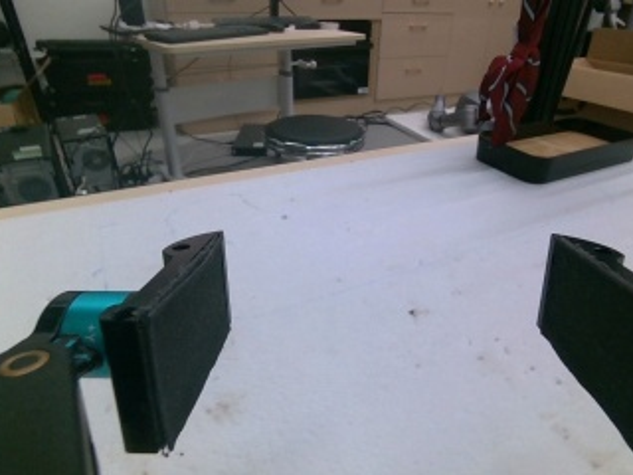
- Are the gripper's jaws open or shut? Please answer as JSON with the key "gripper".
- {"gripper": "open"}
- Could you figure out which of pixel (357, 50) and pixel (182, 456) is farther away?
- Pixel (357, 50).
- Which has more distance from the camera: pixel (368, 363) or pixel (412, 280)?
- Pixel (412, 280).
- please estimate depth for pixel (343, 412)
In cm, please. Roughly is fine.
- Approximately 21 cm.
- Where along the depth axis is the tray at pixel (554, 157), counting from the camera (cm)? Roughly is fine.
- Approximately 43 cm.
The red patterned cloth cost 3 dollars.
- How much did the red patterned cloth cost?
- The red patterned cloth cost 3 dollars.
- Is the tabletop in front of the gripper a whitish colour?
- Yes, it is whitish.
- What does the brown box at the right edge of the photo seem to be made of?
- It seems to be made of cardboard.
